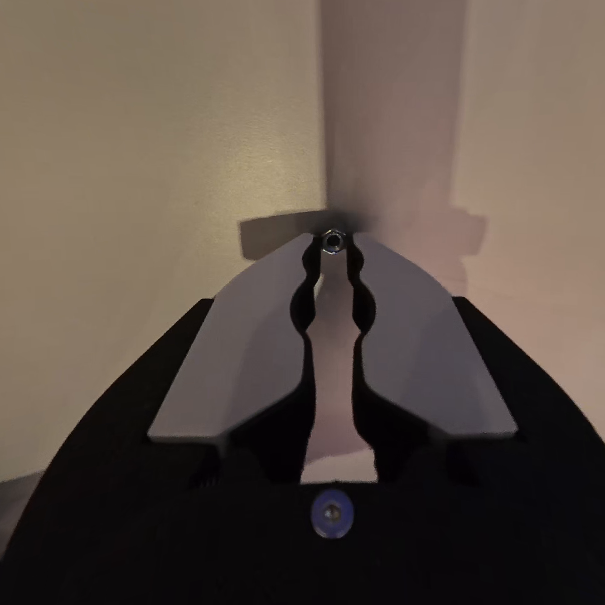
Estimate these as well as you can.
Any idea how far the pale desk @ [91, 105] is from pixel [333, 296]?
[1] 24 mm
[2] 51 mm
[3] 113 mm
[3]
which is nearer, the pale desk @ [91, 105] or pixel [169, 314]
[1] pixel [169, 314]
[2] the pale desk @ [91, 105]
[2]
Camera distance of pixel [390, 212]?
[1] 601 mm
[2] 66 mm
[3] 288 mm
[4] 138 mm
[4]
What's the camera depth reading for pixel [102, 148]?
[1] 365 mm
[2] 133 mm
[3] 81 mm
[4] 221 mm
[2]
